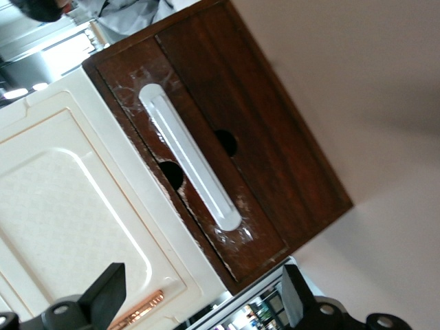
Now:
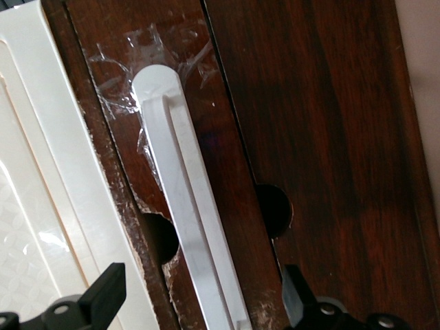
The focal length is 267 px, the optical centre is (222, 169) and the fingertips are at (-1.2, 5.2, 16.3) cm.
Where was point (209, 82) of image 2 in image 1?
[176, 87]
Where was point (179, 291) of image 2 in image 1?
[191, 201]
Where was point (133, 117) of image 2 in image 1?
[143, 113]
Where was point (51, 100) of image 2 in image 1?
[97, 114]
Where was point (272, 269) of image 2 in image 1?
[237, 174]
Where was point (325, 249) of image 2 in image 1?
[260, 155]
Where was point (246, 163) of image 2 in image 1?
[206, 122]
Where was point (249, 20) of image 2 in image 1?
[188, 54]
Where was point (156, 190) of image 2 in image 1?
[164, 147]
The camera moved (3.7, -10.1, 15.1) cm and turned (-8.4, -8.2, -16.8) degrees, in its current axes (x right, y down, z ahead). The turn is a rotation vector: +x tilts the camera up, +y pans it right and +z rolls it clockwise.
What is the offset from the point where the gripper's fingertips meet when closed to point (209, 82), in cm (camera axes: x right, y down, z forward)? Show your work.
Same point in image 1: (176, 87)
Lens distortion: small
With the camera's turn undone = (176, 87) rotated by (8.4, 8.2, 16.8) degrees = (245, 38)
Parallax in y = 38 - 82 = -44 px
Pixels from centre = 38 - 169 = -131 px
Depth = (focal length × move down - pixels from centre × move ahead) / parallax = (267 × (-10.1) - (-131) × 15.1) / (-44) = (-2696.7 - (-1978.1)) / (-44) = -718.6 / (-44) = 16.3 cm
Right of the camera = (x - centre x) × depth / focal length = (209 - 222) × 16.3 / 267 = -0.8 cm
Down from the camera = (y - centre y) × depth / focal length = (82 - 169) × 16.3 / 267 = -5.3 cm
Offset = (right, down, depth) - fingertips = (-0.8, -5.3, 16.3) - (-1.2, 5.2, 16.3) = (0.4, -10.5, 0.0) cm
Between the fingers? no
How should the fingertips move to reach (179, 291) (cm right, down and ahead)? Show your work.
Same point in image 1: (191, 201)
Lens distortion: small
With the camera's turn undone = (191, 201) rotated by (8.4, 8.2, 16.8) degrees = (227, 157)
Parallax in y = 157 - 291 = -134 px
Pixels from centre = 157 - 169 = -12 px
Depth = (focal length × move down - pixels from centre × move ahead) / parallax = (267 × (-10.1) - (-12) × 15.1) / (-134) = (-2696.7 - (-181.2)) / (-134) = -2515.5 / (-134) = 18.8 cm
Right of the camera = (x - centre x) × depth / focal length = (179 - 222) × 18.8 / 267 = -3.0 cm
Down from the camera = (y - centre y) × depth / focal length = (291 - 169) × 18.8 / 267 = 8.6 cm
Offset = (right, down, depth) - fingertips = (-3.0, 8.6, 18.8) - (-1.2, 5.2, 16.3) = (-1.8, 3.4, 2.5) cm
Between the fingers? no
